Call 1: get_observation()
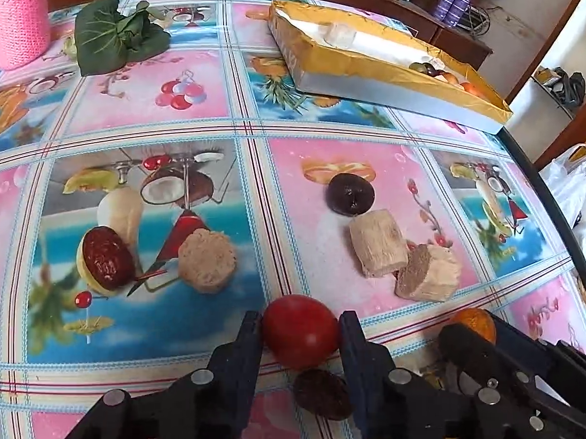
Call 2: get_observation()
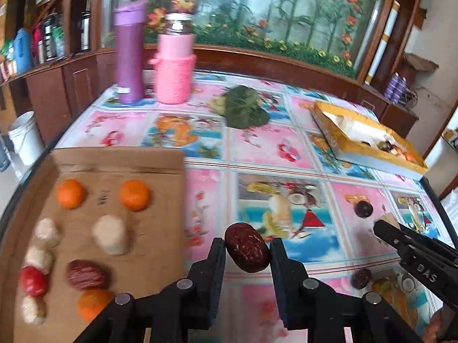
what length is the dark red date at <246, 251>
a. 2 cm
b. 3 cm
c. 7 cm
b
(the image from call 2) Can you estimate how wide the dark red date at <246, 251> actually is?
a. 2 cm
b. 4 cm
a
